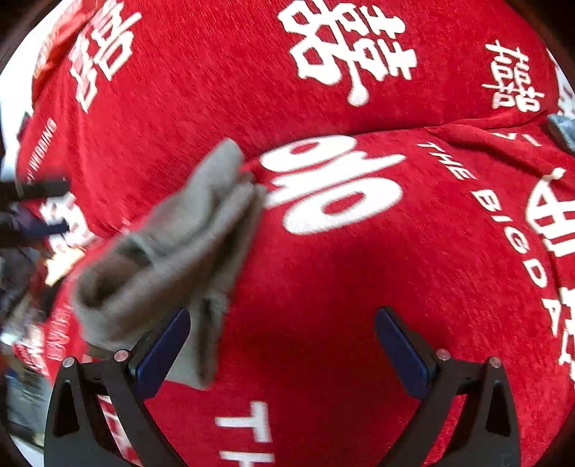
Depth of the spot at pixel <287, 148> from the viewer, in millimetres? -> 304 mm
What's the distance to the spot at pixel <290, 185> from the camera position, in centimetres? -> 26.1 cm
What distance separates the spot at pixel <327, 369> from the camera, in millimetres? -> 121 mm
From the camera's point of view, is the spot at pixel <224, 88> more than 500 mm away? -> no
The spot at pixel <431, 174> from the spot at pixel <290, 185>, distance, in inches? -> 6.6 in
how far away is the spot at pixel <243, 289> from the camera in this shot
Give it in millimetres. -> 187 mm
